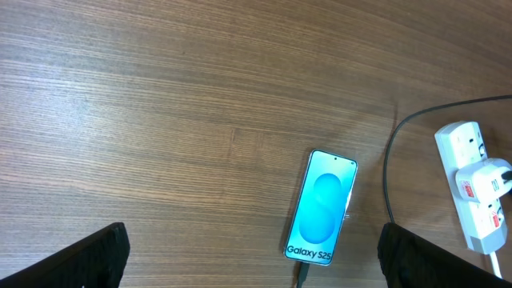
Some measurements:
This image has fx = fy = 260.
To center on the phone at pixel x=330, y=177, the arm must translate right.
The camera sees the phone at pixel x=330, y=177 at a depth of 341 mm.
